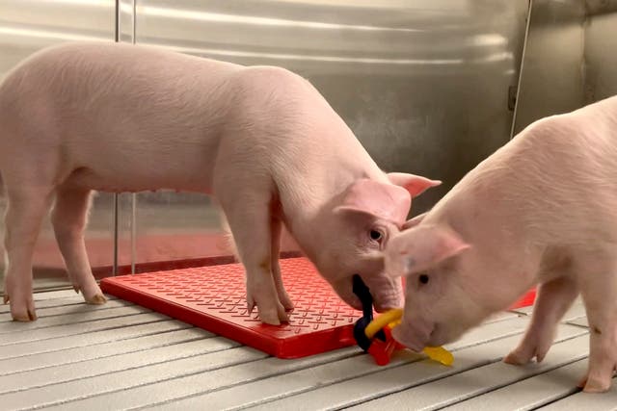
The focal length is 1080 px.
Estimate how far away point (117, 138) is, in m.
1.659
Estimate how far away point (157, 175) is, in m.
1.684
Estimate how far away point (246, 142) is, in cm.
158.7
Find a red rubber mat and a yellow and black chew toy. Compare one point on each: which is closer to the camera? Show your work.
Red rubber mat: pixel (228, 307), depth ≈ 171.4 cm
Yellow and black chew toy: pixel (383, 329), depth ≈ 152.5 cm
Depths: 152.5 < 171.4
Closer: yellow and black chew toy
